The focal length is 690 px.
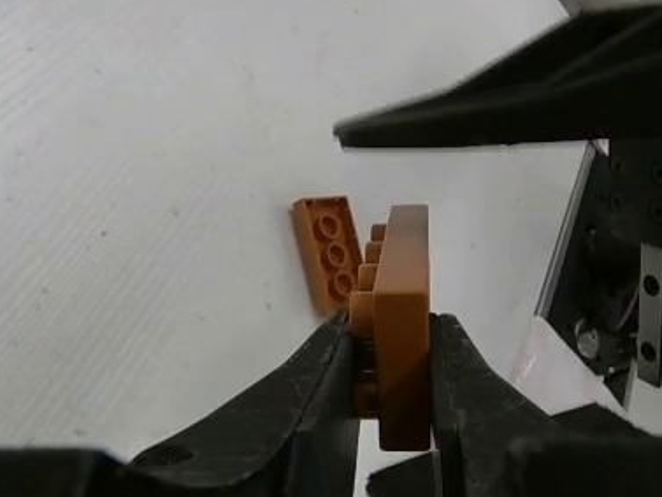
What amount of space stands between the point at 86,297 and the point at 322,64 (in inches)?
7.85

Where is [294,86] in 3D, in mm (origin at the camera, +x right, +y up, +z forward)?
(-20, 92, 396)

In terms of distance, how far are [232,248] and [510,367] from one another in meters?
0.214

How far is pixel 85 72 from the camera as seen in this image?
32.3cm

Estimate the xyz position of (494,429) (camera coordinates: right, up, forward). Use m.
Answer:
(0.020, -0.022, 0.080)

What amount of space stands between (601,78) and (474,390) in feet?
0.209

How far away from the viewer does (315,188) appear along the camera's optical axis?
0.387m

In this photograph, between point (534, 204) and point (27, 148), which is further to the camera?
point (534, 204)

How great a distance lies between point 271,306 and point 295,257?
0.104ft

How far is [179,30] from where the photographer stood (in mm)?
359

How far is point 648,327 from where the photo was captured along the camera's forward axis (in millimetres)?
184

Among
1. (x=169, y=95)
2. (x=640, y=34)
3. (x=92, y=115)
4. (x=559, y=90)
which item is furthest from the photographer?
(x=169, y=95)

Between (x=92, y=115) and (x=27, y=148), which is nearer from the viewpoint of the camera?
(x=27, y=148)

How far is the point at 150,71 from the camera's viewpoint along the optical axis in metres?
0.343

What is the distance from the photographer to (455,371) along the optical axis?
103 mm

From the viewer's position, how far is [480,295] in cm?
45.0

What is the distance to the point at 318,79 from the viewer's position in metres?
0.409

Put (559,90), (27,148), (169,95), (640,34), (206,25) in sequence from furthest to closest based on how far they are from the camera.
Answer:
(206,25), (169,95), (27,148), (640,34), (559,90)

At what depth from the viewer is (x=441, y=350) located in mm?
115

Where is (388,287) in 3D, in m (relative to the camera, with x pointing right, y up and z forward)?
(0.011, -0.007, 0.122)

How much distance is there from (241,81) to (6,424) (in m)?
0.200

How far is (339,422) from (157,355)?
0.222m

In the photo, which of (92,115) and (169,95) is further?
(169,95)
